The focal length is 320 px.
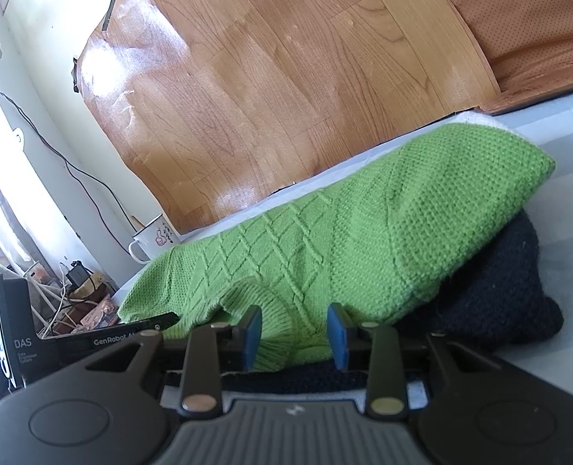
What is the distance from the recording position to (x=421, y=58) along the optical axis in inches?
14.50

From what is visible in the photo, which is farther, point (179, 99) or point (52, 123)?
point (52, 123)

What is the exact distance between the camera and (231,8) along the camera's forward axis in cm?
43.1

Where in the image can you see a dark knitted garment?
(509,286)

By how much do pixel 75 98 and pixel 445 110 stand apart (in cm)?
91.0

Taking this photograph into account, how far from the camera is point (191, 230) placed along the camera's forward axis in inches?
28.92

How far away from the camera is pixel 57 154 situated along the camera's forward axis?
78.1 centimetres

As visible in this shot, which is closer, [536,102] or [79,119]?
[536,102]

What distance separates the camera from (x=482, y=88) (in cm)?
33.9

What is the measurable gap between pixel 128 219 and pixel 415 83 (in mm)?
837

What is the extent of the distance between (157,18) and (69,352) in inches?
23.11

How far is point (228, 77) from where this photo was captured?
1.669ft

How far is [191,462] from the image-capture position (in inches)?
1.55

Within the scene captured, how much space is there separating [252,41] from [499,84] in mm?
386

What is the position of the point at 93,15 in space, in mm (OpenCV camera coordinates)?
(-459, -512, 509)

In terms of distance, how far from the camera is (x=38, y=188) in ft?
2.497

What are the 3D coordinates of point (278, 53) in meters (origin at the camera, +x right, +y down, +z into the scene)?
(-0.014, -0.291, 0.457)

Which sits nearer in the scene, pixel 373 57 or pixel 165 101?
pixel 373 57
